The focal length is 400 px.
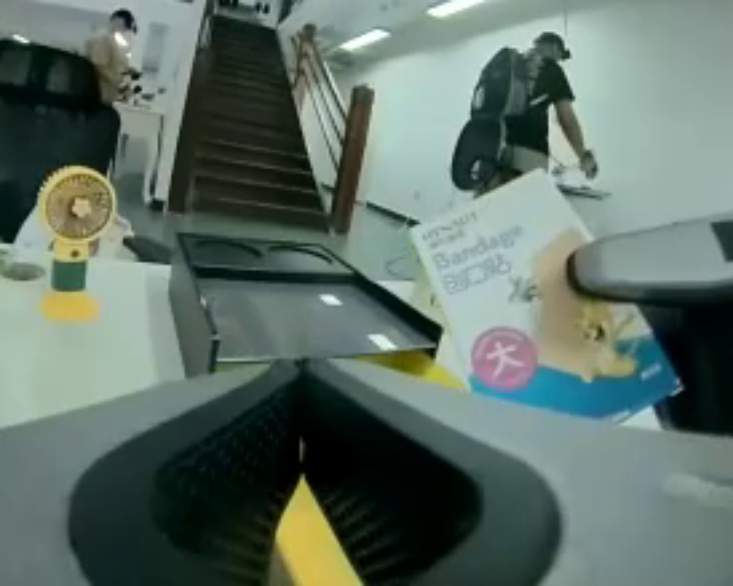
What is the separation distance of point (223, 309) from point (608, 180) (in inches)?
116.24

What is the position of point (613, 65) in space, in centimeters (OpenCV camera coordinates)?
(181.9, -146.2, 237.2)

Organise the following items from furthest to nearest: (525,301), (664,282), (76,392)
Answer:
(76,392)
(525,301)
(664,282)

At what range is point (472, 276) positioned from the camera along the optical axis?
22.1 cm

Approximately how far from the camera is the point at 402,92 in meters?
4.597

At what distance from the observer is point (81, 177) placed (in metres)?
0.321

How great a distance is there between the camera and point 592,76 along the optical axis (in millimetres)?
2533

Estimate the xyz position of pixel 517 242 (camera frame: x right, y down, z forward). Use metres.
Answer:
(0.081, -0.024, 0.214)

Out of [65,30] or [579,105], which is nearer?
[579,105]

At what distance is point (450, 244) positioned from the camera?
9.11 inches

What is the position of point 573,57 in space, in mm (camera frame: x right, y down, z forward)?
(1677, -1689, 2635)

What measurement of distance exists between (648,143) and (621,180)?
0.303m

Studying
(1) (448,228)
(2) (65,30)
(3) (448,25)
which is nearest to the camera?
(1) (448,228)

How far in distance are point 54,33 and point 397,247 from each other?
6286 millimetres

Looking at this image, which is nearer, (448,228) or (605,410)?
(605,410)

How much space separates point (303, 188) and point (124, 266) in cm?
329.9

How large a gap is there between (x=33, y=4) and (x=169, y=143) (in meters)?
5.068

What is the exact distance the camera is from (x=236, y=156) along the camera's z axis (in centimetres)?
347.4

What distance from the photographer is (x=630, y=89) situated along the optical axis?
2319 millimetres

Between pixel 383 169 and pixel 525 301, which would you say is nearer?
pixel 525 301

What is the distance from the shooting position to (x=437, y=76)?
4.033 metres

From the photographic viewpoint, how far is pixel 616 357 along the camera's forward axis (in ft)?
0.595

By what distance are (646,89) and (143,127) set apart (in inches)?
141.26
